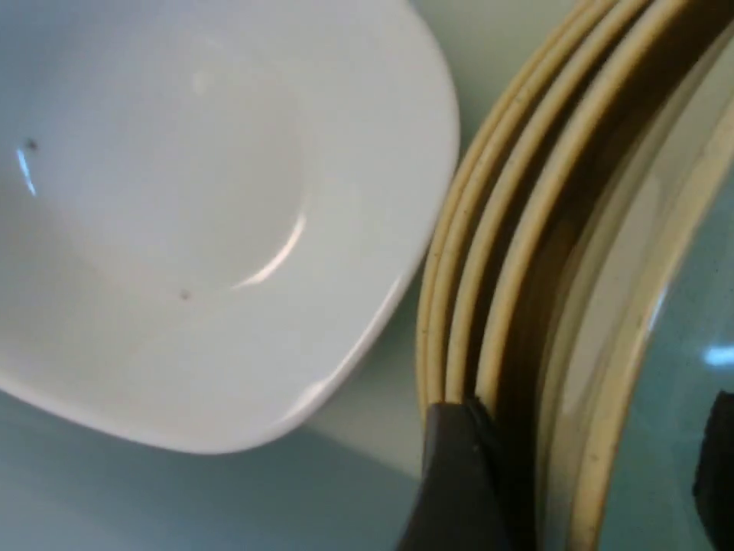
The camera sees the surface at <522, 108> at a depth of 4.6 inches.
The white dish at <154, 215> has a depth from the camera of 7.0 inches.
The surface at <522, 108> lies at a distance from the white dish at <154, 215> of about 4.0 inches.
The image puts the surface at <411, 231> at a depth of 6.4 inches.
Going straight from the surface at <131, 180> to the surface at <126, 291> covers 1.1 inches.
